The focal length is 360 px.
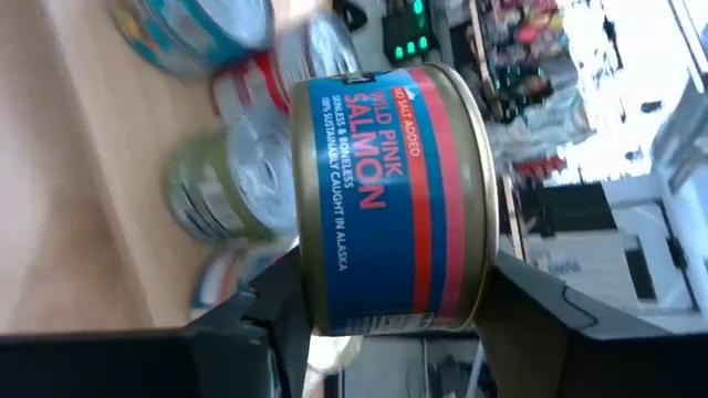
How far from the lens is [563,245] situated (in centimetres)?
310.1

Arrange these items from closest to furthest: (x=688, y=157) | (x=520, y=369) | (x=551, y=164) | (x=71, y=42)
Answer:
(x=520, y=369)
(x=71, y=42)
(x=688, y=157)
(x=551, y=164)

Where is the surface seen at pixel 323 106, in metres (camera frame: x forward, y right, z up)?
(0.085, -0.007, 0.021)

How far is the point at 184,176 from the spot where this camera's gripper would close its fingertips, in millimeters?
161

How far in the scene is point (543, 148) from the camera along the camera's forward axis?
401.2 cm

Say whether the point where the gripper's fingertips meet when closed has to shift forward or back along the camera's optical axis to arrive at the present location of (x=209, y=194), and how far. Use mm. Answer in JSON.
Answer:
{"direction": "forward", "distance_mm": 99}

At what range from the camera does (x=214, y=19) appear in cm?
20.7

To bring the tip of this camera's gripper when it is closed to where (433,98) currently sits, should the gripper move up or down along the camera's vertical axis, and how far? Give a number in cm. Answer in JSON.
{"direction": "up", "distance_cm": 4.2}

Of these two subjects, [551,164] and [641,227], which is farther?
[551,164]

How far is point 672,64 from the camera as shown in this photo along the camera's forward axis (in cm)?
343.6

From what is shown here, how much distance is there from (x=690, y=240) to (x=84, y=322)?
4.172 meters

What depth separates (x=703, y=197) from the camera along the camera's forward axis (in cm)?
312.2

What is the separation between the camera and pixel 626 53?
141.62 inches

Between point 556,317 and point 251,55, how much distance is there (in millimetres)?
240

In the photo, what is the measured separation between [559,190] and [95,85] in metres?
3.767

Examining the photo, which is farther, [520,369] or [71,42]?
[71,42]

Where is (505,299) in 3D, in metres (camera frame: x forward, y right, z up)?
(0.079, 0.034, -0.022)

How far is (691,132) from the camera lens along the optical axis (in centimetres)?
329.6

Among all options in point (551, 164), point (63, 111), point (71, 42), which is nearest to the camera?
point (71, 42)

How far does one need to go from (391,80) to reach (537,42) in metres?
4.304

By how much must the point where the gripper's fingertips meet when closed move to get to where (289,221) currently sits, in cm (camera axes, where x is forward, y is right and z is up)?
(11.8, -5.0, 0.3)

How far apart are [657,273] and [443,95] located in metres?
4.019

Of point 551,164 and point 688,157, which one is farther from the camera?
point 551,164

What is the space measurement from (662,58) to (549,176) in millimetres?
1486

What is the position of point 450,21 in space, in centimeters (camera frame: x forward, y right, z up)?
(342.9, 95.1, 168.3)

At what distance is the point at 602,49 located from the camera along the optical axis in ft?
12.039

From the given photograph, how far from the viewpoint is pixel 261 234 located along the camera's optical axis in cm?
22.4
